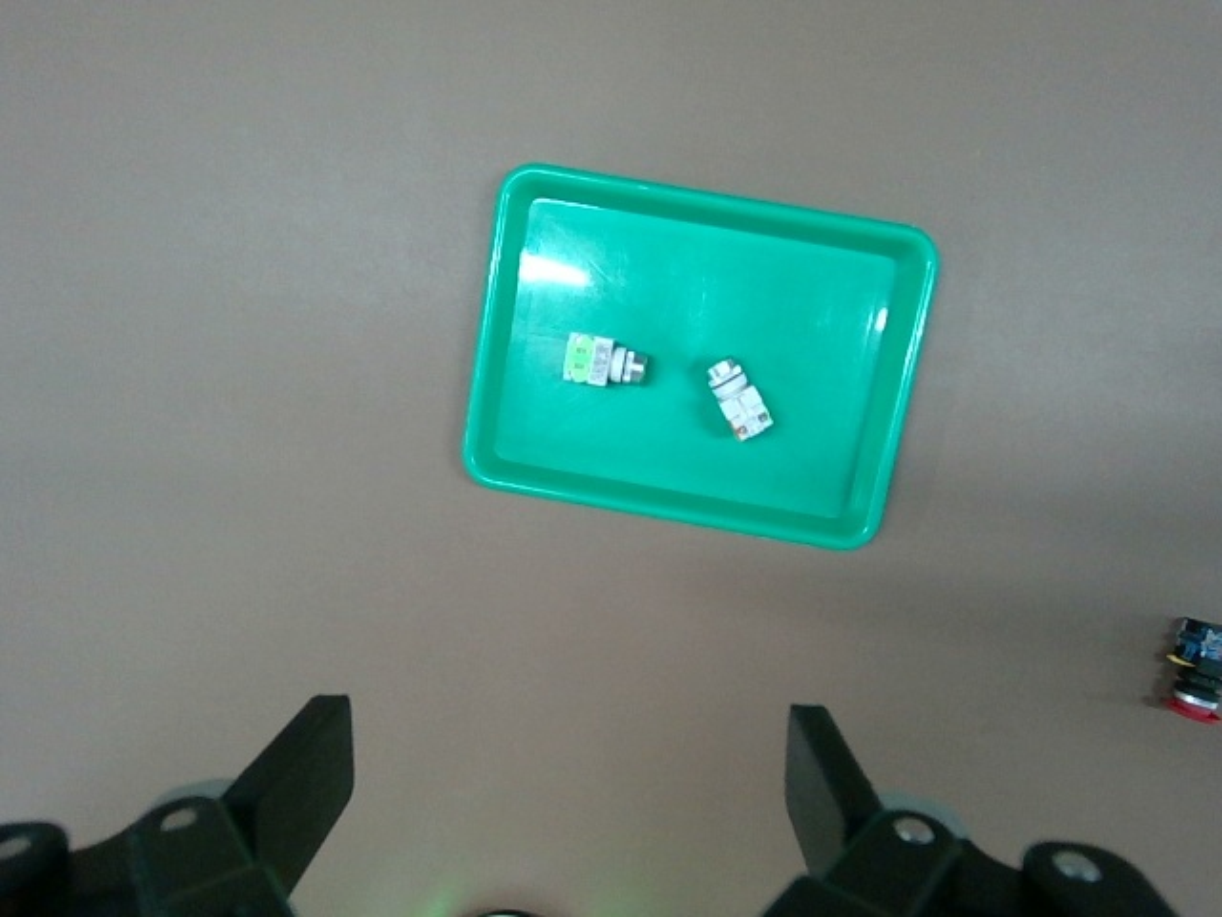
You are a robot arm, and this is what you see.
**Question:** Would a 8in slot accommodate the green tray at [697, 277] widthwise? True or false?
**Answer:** False

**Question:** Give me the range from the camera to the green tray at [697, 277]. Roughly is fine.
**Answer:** 23in

